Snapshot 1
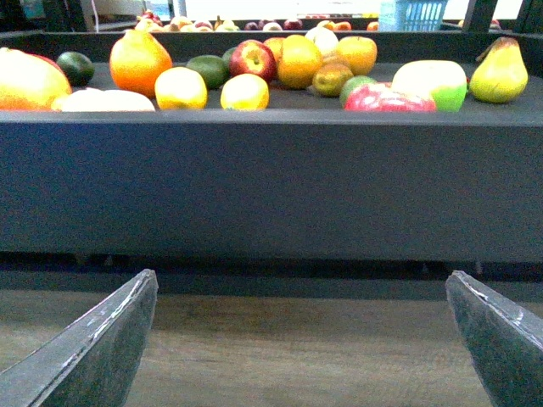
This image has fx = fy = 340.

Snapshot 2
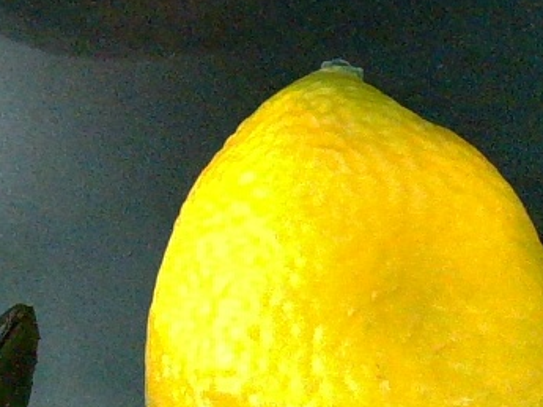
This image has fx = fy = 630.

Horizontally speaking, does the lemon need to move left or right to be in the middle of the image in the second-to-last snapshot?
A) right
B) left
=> A) right
